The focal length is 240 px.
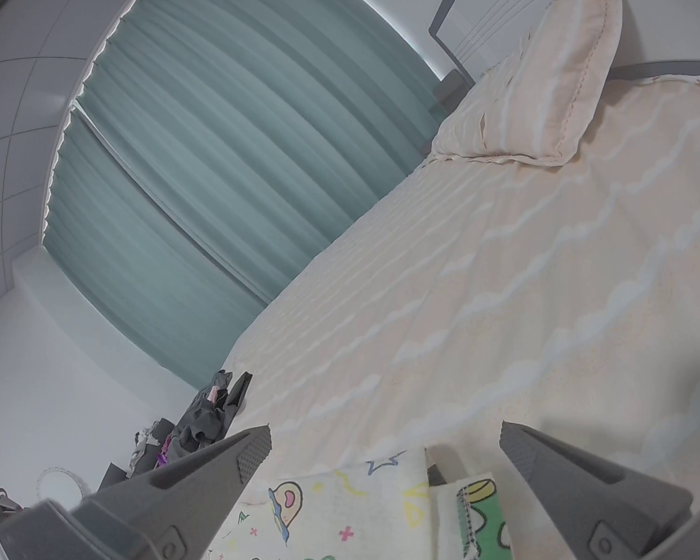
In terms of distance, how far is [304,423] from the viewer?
0.262 m

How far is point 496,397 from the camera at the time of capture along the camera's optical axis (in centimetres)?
12.0

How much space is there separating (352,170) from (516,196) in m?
1.237

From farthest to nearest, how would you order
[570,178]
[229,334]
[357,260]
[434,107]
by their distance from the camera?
[229,334], [434,107], [357,260], [570,178]

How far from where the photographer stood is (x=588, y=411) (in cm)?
7.4

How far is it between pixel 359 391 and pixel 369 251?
1.296 ft

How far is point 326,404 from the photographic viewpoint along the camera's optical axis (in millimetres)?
257

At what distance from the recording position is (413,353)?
210 mm

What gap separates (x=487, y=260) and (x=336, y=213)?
4.347 ft

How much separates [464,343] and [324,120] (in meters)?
1.455

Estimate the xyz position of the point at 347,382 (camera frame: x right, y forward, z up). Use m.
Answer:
(-0.005, 0.259, -0.114)

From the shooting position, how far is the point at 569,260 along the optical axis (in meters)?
0.141

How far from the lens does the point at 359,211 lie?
4.775 feet

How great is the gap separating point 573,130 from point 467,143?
0.960ft

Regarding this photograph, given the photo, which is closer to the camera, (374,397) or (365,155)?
(374,397)

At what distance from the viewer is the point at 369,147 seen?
4.286 ft

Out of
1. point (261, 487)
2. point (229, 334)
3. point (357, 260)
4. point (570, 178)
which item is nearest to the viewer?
point (570, 178)

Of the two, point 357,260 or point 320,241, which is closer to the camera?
point 357,260

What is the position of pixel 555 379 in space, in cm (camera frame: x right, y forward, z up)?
(11.3, 9.8, -5.2)

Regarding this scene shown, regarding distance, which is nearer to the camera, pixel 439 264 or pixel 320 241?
pixel 439 264

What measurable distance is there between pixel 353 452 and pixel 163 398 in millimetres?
2761

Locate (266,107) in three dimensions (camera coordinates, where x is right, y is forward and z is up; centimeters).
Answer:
(-48.9, 122.8, 98.1)

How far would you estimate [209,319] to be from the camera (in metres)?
1.835
